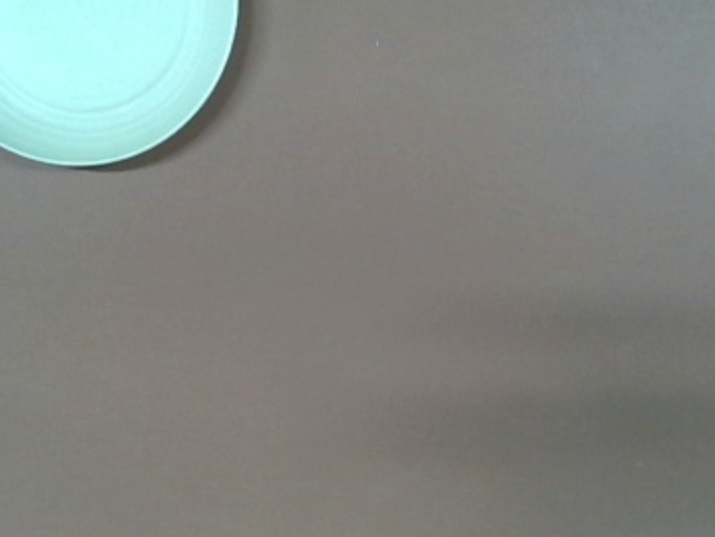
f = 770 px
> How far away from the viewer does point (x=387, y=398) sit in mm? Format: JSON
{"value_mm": 588}
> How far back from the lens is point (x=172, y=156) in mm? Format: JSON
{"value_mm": 548}
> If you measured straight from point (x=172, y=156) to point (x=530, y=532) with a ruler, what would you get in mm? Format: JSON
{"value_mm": 399}
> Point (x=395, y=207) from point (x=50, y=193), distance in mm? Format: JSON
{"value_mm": 252}
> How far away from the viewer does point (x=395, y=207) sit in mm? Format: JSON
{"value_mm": 564}
